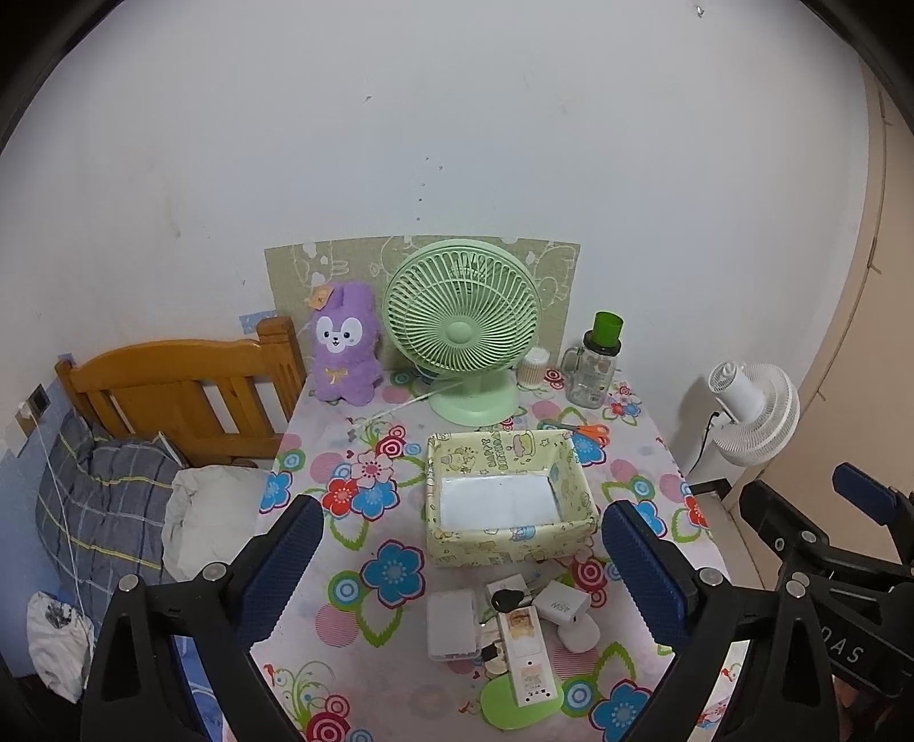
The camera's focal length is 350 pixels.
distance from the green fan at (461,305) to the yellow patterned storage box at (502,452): 21.0 cm
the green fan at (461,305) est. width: 21.4 cm
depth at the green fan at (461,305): 42.2 cm
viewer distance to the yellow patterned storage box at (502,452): 48.8 cm
